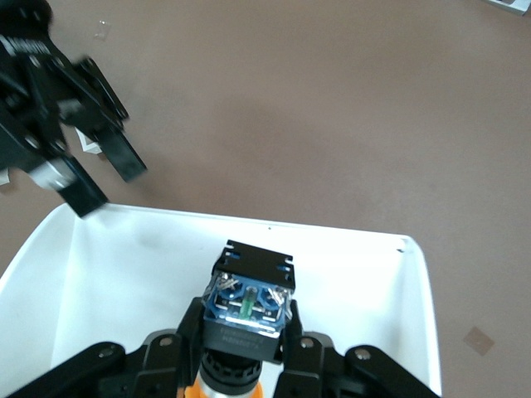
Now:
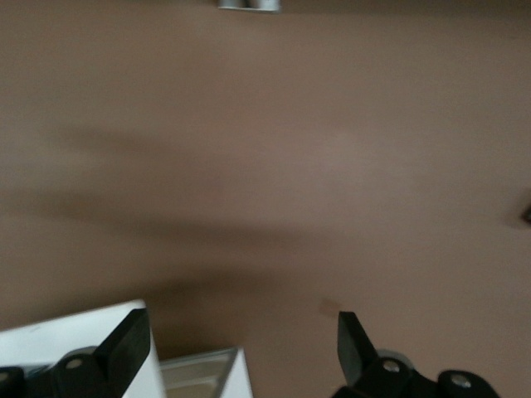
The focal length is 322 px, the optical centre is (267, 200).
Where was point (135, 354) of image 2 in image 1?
on the gripper
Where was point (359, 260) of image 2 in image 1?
out of view
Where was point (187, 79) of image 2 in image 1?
[403, 52]
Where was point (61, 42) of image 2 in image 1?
out of view
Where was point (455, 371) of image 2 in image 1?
on the gripper
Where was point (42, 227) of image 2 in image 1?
[197, 147]
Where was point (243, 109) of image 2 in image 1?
[453, 101]
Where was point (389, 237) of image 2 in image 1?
out of view
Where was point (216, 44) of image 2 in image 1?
[446, 28]
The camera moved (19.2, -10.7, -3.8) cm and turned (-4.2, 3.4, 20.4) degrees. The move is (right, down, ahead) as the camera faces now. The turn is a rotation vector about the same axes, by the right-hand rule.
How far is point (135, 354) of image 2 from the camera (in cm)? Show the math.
Same point in image 1: it moves with the camera, so can't triangulate
Depth ~ 13.4 cm
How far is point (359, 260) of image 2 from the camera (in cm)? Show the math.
Same point in image 1: out of view, so can't triangulate
Depth ~ 45.3 cm
